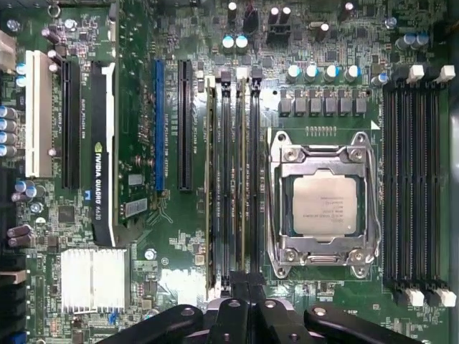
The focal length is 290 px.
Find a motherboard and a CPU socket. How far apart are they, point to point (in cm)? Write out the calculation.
Motherboard: at (190, 142), depth: about 19.9 cm
CPU socket: at (323, 222), depth: about 19.4 cm
Gap in the image plane: about 10.6 cm
Depth gap = 19.9 - 19.4 = 0.5 cm
Distance = sqrt(gap in the image plane^2 + depth gap^2) = sqrt(10.6^2 + 0.5^2) = 10.6 cm
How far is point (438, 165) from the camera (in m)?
0.195
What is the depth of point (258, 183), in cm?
20.0
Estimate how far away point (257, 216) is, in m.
0.199
